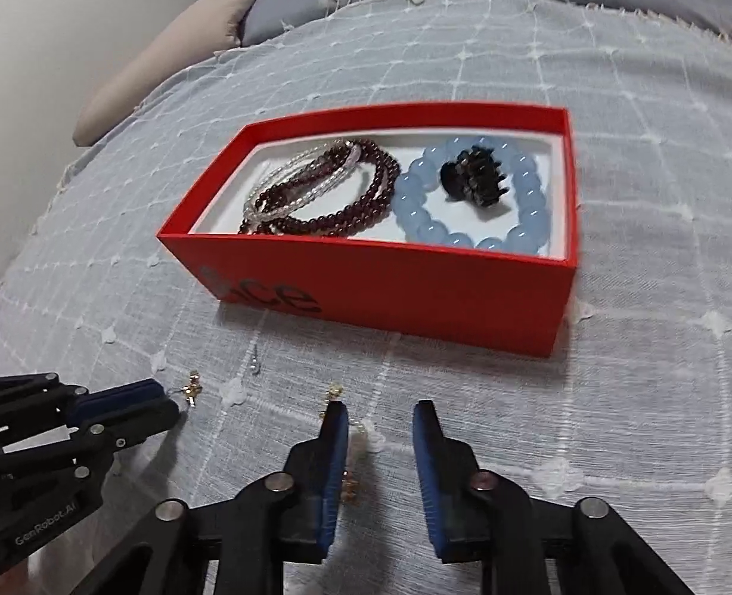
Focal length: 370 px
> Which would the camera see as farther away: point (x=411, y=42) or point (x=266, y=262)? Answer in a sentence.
Seen from the camera, of point (x=411, y=42) and point (x=266, y=262) the further one is point (x=411, y=42).
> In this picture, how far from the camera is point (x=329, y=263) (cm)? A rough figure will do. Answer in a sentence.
The scene depth at point (x=329, y=263) is 13 centimeters.
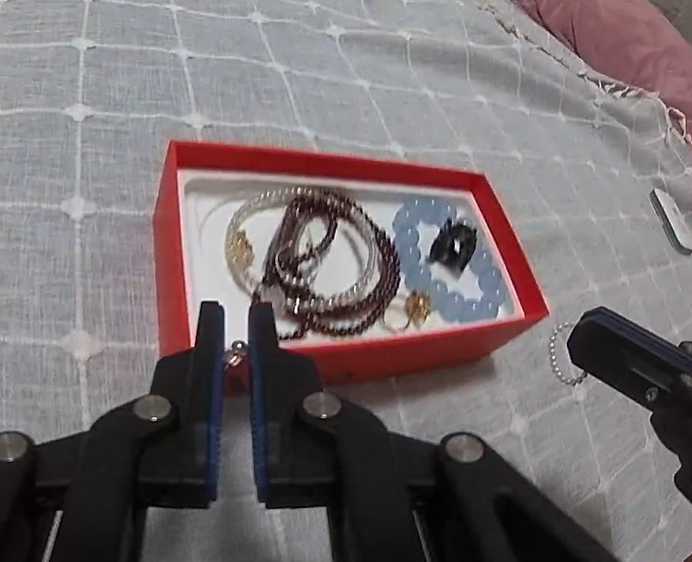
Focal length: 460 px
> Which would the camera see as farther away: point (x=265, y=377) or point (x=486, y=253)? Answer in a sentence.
Seen from the camera, of point (x=265, y=377) and point (x=486, y=253) the further one is point (x=486, y=253).
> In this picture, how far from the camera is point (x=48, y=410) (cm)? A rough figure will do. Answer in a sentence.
The scene depth at point (x=48, y=410) is 15 centimeters.
